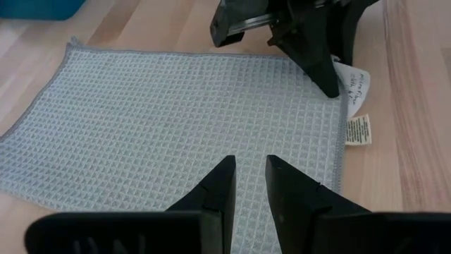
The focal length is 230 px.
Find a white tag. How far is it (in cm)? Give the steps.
Pixel: (359, 131)
Edges: (347, 131), (370, 129)
Span in the image = √((370 − 347)² + (131 − 129)²) = 23 px
Physical span ≈ 1.9 cm
Depth = focal length × physical span ÷ span in the image = 230 × 1.9 ÷ 23 = 19.0 cm
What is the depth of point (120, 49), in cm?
30.0
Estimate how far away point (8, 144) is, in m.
0.25
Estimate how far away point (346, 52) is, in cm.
21.7
